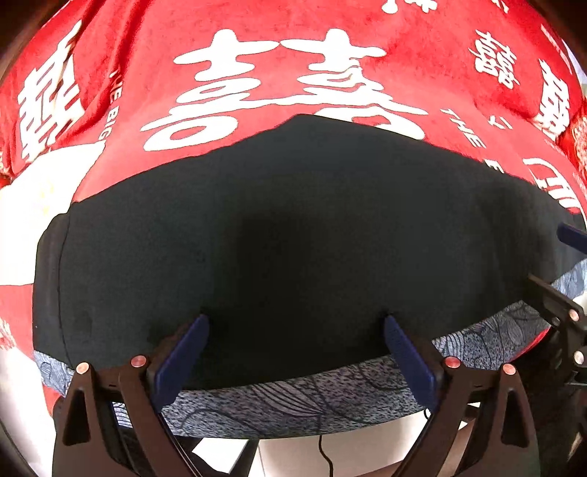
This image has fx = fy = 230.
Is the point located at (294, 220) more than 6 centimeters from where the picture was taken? yes
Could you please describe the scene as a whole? A dark piece of fabric is spread over a red cloth bearing large white East Asian characters. A grey-blue patterned band runs along the lower edge of the dark fabric, and pale tiles are visible below it. Black mechanical gripper parts extend into view at the bottom and at the right edge.
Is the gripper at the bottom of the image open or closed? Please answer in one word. Open
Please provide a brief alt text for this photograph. A black cloth item with a patterned lower edge lies on red fabric printed with white characters.
